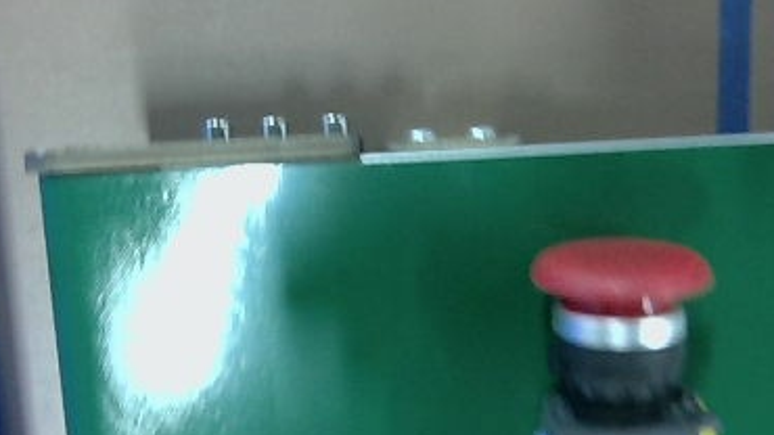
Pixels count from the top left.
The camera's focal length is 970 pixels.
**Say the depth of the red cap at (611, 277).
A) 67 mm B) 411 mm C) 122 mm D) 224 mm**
D

